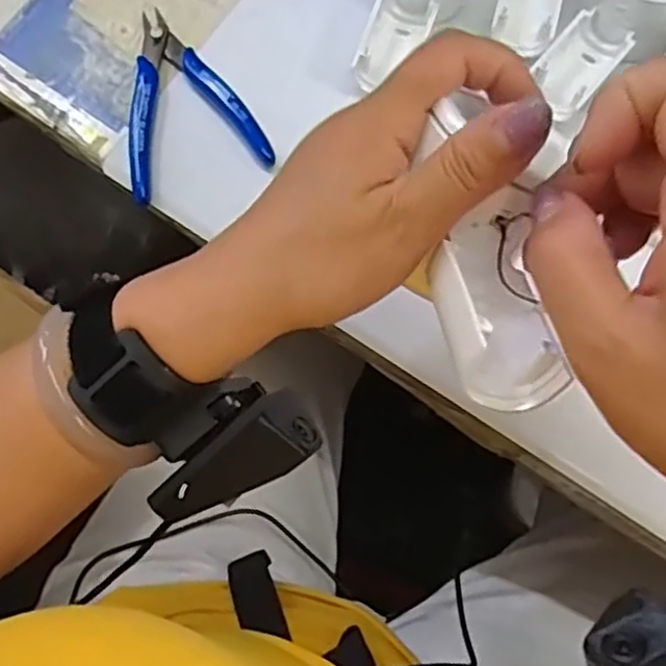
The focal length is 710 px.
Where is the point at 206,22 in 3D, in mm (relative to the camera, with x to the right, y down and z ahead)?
(-76, -188, 425)

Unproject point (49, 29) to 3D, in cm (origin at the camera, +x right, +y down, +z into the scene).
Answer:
(-17.3, -18.5, 42.7)

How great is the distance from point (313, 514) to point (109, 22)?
37.4 cm

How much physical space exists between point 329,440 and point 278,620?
21.4cm

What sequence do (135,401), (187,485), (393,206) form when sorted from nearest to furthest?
(393,206)
(135,401)
(187,485)

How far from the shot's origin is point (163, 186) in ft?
1.301

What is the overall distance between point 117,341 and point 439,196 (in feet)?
0.392

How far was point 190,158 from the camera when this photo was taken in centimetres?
39.8

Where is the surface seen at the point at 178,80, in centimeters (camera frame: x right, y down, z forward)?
(-9.0, -14.7, 41.0)

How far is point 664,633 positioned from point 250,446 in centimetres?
14.5

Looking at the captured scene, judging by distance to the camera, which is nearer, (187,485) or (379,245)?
(379,245)

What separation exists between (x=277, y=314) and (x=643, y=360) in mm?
112

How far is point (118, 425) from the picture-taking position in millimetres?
252

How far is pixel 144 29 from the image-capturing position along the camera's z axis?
0.421 m

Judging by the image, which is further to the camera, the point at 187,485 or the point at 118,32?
the point at 118,32

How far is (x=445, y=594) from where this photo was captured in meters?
0.561

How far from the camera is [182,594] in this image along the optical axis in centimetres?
40.5

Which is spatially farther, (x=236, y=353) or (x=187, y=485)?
(x=187, y=485)

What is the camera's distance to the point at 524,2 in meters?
0.421

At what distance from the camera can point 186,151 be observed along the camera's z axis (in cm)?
39.9

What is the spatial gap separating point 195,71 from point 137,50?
4.4 centimetres

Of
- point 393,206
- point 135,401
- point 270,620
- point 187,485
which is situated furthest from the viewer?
point 270,620

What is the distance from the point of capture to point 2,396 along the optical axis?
0.267 m
